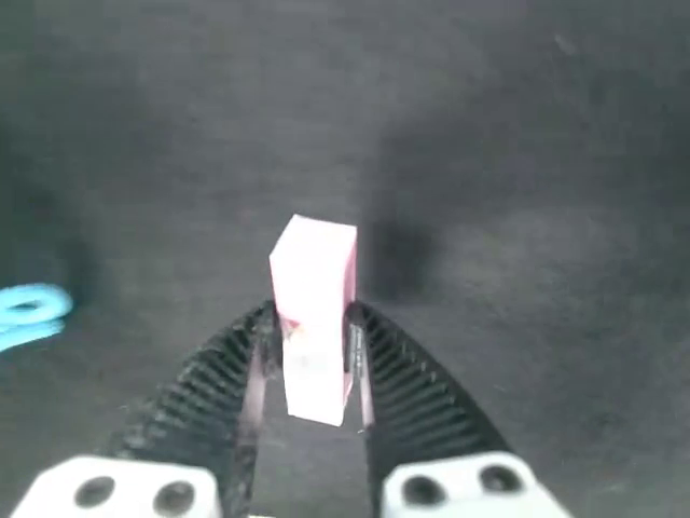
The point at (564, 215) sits 14.8 cm from the camera.
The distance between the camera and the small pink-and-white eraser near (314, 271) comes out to 11.4 cm.
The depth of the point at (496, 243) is 15.6 cm.
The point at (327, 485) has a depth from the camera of 23.7 cm.
